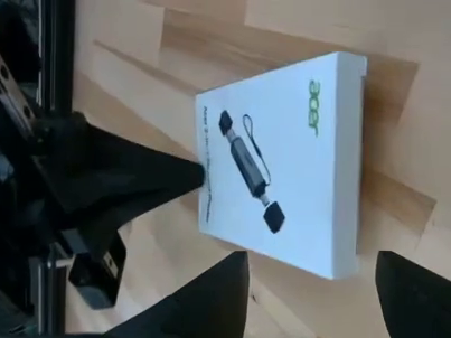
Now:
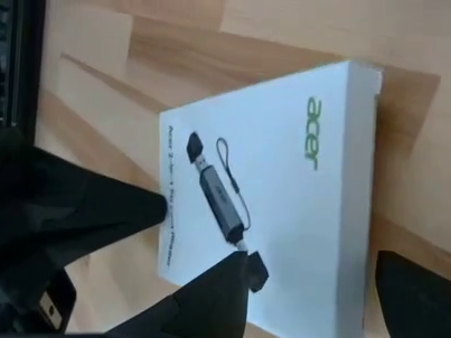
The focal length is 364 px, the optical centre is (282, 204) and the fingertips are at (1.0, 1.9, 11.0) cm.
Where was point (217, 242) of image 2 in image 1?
[245, 197]
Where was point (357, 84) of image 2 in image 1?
[345, 70]
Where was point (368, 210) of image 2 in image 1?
[359, 165]
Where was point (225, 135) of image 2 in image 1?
[249, 112]
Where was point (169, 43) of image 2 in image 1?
[198, 33]
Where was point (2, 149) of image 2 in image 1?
[75, 130]
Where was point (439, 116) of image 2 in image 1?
[420, 93]
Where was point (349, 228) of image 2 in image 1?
[341, 179]
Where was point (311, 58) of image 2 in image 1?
[318, 48]
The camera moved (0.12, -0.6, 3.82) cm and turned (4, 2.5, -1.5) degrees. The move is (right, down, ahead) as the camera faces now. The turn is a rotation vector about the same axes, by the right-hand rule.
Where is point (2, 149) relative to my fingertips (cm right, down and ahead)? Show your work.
Match in image 1: (75, 130)
Lens distortion: small
Without the rotation = (75, 130) rotated by (-4, -2.5, 1.5) degrees = (58, 149)
Disparity in x = 58 - 2 = 56 px
Pixels from centre = 58 - 282 = -224 px
Depth = (focal length * move right - pixels from centre * move ahead) / disparity = (364 * 0.12 - (-224) * 3.82) / 56 = (43.68 - (-855.68)) / 56 = 899.36 / 56 = 16.1 cm
Right of the camera ≈ -12.6 cm
Down from the camera ≈ -2.5 cm
Offset = (right, down, depth) - fingertips = (-12.6, -2.5, 16.1) - (1.0, 1.9, 11.0) = (-13.6, -4.4, 5.1) cm
Between the fingers? no
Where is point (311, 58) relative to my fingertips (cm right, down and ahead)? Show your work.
Match in image 1: (318, 48)
Lens distortion: small
Without the rotation = (318, 48) rotated by (-4, -2.5, 1.5) degrees = (305, 78)
Disparity in y = 78 - 58 = 20 px
Pixels from centre = 78 - 204 = -126 px
Depth = (focal length * move down - pixels from centre * move ahead) / disparity = (364 * (-0.6) - (-126) * 3.82) / 20 = (-218.4 - (-481.32)) / 20 = 262.92 / 20 = 13.1 cm
Right of the camera = (x - centre x) * depth / focal length = (311 - 282) * 13.1 / 364 = 1.0 cm
Down from the camera = (y - centre y) * depth / focal length = (58 - 204) * 13.1 / 364 = -5.3 cm
Offset = (right, down, depth) - fingertips = (1.0, -5.3, 13.1) - (1.0, 1.9, 11.0) = (0.0, -7.2, 2.1) cm
Between the fingers? no
